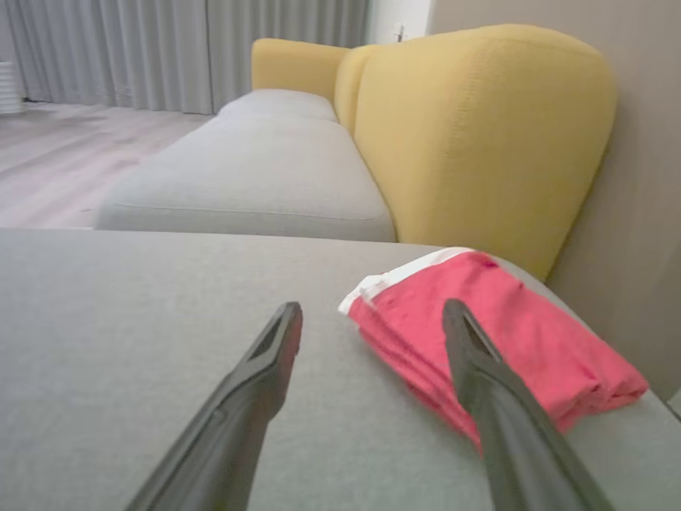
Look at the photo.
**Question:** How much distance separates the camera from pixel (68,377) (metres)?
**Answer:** 0.243 metres

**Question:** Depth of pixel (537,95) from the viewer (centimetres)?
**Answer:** 53.5 centimetres

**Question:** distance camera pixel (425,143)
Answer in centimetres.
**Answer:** 64.3 centimetres

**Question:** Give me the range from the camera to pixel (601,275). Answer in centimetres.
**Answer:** 59.8 centimetres

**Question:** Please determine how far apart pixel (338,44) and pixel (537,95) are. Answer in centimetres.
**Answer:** 338.3 centimetres

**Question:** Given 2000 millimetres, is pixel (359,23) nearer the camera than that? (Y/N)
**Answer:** N

